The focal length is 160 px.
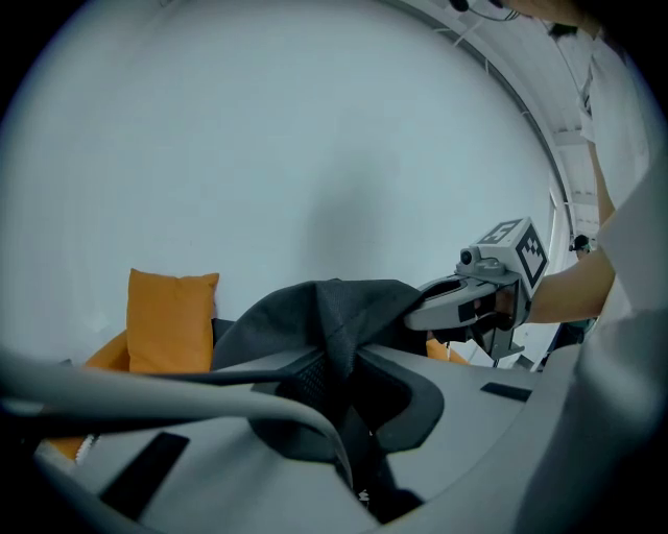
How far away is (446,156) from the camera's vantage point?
1.810 ft

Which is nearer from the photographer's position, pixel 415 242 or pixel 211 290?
pixel 211 290

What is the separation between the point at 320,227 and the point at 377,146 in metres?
0.38

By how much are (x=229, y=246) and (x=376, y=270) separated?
21.29 inches

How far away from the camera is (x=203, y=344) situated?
367 mm

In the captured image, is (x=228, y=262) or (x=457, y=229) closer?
(x=228, y=262)

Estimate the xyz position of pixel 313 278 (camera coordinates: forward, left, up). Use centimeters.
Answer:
(55.9, 7.4, -4.6)

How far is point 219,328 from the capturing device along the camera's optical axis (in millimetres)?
483

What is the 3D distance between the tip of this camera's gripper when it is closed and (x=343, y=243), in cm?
46.1

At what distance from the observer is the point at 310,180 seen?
47.9 centimetres

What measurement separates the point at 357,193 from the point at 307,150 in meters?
0.23

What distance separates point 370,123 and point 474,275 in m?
0.63

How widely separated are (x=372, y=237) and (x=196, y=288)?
629mm

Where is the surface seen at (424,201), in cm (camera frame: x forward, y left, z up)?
(57.9, -37.5, 26.9)

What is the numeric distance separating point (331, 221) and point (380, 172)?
0.862ft

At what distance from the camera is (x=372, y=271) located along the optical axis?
23.55 inches

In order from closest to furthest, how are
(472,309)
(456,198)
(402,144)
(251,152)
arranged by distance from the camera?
(472,309) → (251,152) → (402,144) → (456,198)

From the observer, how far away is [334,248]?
0.55m

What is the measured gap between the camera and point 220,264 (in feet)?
1.57

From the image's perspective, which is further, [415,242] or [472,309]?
[415,242]

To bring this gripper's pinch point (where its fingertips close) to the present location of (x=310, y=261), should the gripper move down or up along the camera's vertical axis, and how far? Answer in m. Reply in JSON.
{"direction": "up", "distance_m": 0.070}

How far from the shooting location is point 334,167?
48.3 centimetres

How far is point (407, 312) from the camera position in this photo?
0.15 metres

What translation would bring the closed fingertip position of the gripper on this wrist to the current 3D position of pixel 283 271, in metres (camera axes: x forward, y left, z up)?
(0.422, 0.185, 0.034)

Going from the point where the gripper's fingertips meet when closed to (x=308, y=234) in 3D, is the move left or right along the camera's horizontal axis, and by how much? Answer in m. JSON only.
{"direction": "left", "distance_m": 0.095}

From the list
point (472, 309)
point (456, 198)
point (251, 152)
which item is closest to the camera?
point (472, 309)

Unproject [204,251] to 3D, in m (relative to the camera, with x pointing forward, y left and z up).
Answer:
(0.455, 0.453, 0.050)
